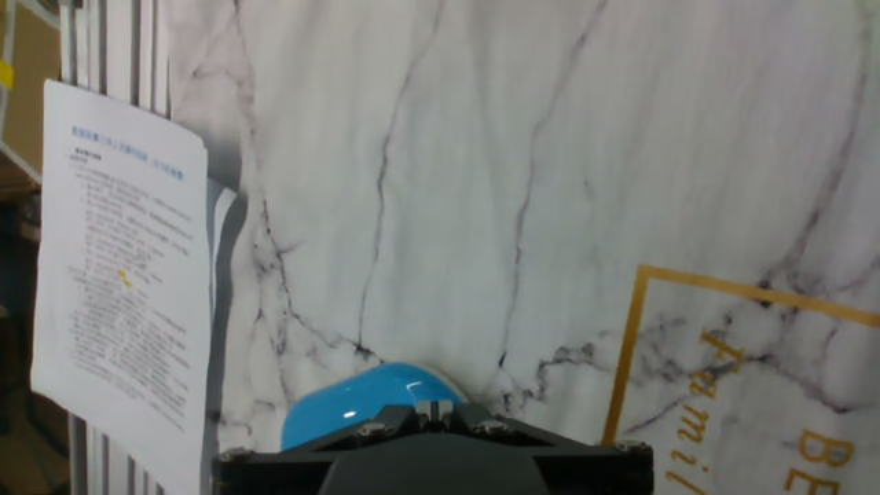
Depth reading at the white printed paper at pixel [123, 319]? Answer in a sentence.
Along the camera's viewing axis, the white printed paper at pixel [123, 319] is 51.1 cm out.

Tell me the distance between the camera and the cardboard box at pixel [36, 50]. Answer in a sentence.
The z-distance from the camera to the cardboard box at pixel [36, 50] is 130.2 cm.

